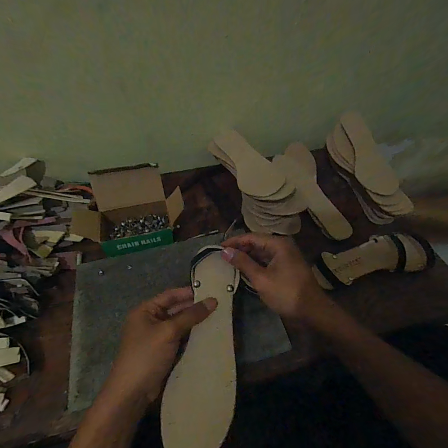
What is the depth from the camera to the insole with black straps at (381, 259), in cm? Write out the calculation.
Opposite edges: (313, 270), (431, 246)
Physical size across the line of sight ~ 20.3 cm
Size in pixels = sqrt((431 - 313)**2 + (270 - 246)**2) = 120 px
Focal length ~ 270 px
Distance = focal length * physical size / size in pixels = 270 * 20.3 / 120 = 45.7 cm
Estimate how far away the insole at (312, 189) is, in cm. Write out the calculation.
Opposite edges: (290, 144), (341, 240)
Physical size across the line of sight ~ 23.0 cm
Size in pixels = sqrt((341 - 290)**2 + (240 - 144)**2) = 109 px
Distance = focal length * physical size / size in pixels = 270 * 23.0 / 109 = 57.0 cm
